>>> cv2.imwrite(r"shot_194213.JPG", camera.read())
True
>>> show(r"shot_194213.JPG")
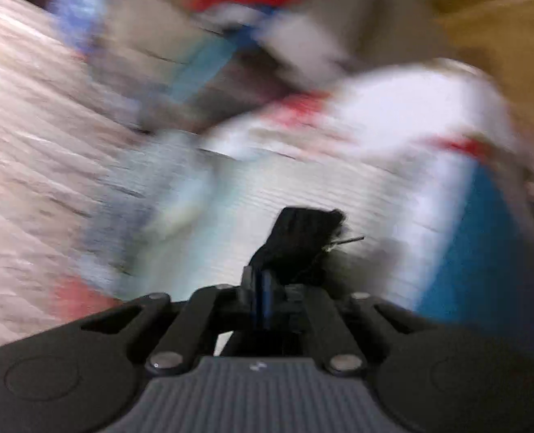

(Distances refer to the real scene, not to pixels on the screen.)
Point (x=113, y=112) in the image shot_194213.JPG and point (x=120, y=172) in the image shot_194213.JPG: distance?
Around 584 mm, point to point.
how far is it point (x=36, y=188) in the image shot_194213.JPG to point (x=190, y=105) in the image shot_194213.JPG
Around 967 mm, point to point.
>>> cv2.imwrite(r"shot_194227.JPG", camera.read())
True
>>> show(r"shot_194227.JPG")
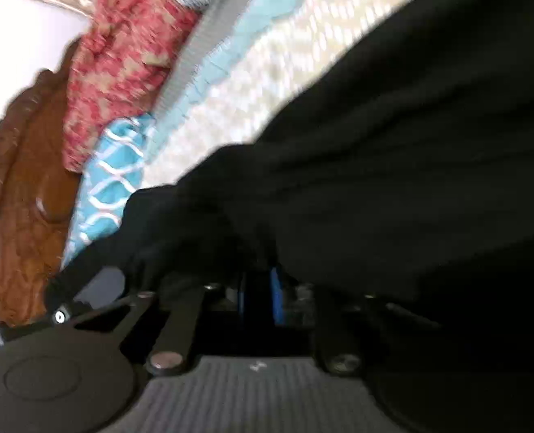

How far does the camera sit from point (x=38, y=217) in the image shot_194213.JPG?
1176 mm or so.
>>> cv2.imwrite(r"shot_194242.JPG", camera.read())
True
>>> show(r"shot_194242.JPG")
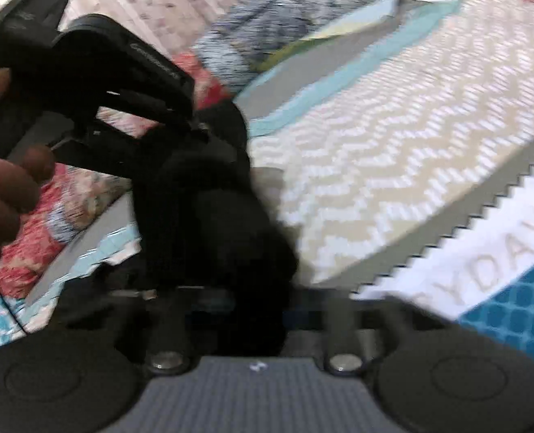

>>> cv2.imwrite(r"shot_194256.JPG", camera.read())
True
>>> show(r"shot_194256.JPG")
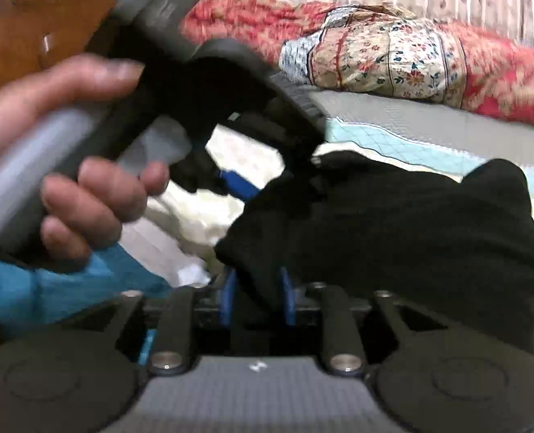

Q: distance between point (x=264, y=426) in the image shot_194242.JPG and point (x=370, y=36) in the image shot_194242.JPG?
~578 mm
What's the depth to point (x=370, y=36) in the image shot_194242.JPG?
455 mm from the camera.
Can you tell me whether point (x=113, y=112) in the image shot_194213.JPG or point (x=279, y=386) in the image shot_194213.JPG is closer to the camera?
Pretty sure it's point (x=279, y=386) in the image shot_194213.JPG.
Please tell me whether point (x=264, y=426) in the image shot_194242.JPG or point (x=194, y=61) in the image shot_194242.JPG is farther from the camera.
Point (x=194, y=61) in the image shot_194242.JPG is farther.
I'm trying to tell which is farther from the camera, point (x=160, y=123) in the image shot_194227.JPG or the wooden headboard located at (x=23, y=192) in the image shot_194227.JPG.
The wooden headboard located at (x=23, y=192) in the image shot_194227.JPG is farther.
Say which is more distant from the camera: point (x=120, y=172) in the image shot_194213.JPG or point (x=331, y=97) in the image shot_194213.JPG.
Point (x=120, y=172) in the image shot_194213.JPG.
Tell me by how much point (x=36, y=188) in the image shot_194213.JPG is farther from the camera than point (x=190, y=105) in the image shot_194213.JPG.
Roughly 328 mm farther from the camera.
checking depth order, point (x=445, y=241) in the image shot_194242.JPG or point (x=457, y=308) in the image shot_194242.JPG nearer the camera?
Pretty sure it's point (x=457, y=308) in the image shot_194242.JPG.
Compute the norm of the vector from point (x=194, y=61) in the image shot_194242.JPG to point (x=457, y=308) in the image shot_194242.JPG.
Approximately 766 mm.
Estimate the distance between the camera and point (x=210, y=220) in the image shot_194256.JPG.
Roughly 310 mm from the viewpoint.
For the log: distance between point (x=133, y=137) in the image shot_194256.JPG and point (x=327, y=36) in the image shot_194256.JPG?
~791 mm
